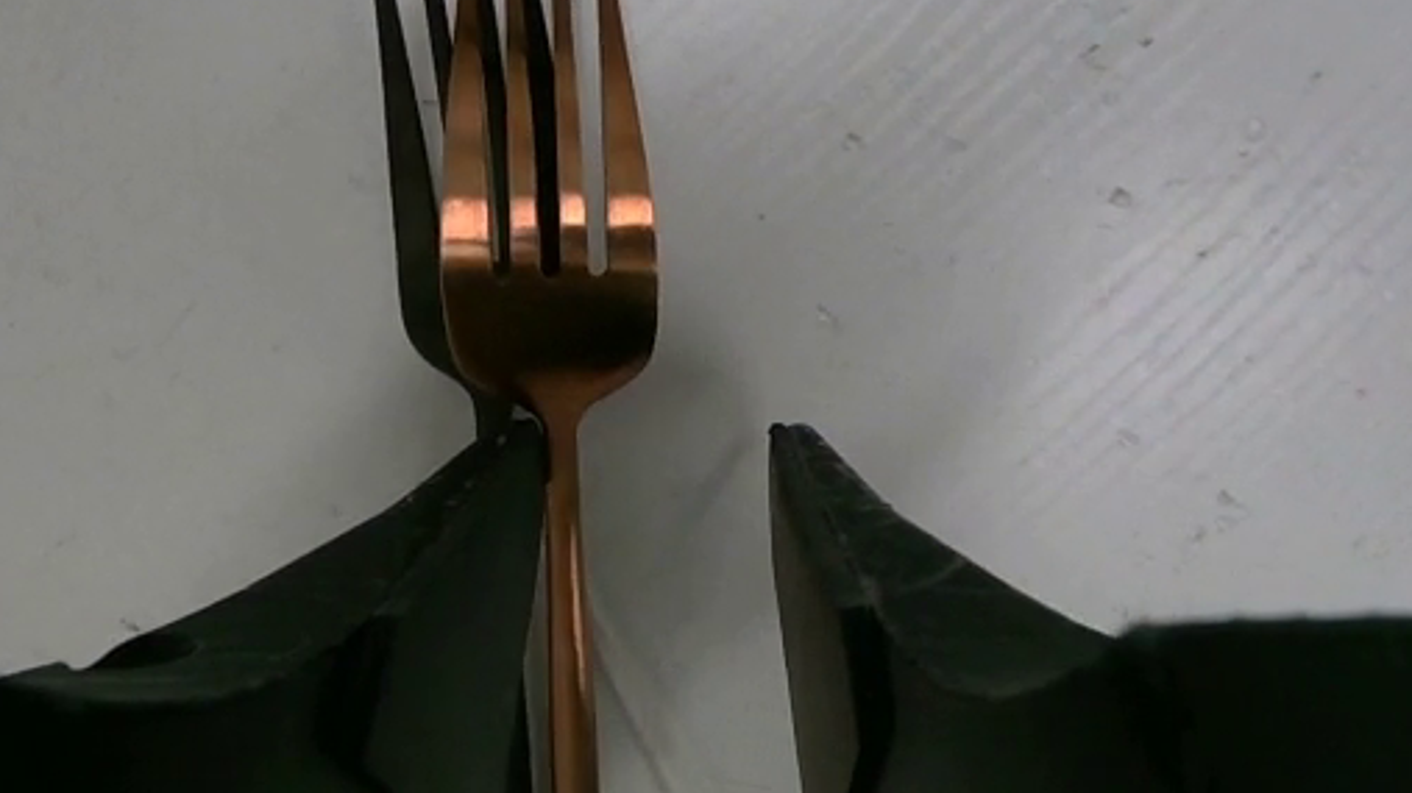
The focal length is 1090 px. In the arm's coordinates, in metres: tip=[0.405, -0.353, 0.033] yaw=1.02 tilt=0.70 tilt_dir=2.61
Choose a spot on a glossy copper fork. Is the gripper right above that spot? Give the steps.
Glossy copper fork: pixel (550, 332)
Spot straight below the gripper: (651, 422)
Offset right in the image ≈ -0.011 m
Offset up in the image ≈ 0.017 m
Image right, in the arm's axes = (cos(yaw), sin(yaw)) = (cos(1.02), sin(1.02)) = (0.523, 0.852)
Image up, in the arm's axes = (-sin(yaw), cos(yaw)) = (-0.852, 0.523)
Move = offset right · image right + offset up · image up = -0.011 · (0.523, 0.852) + 0.017 · (-0.852, 0.523) = (-0.020, 0.000) m
Goal = tip + move = (0.405, -0.353) + (-0.020, 0.000) = (0.385, -0.353) m
Distance to move = √((-0.020)² + 0.000²) = 0.02000 m
Lined up (within 0.02 m)? 0.02000 ≥ 0.02, so no
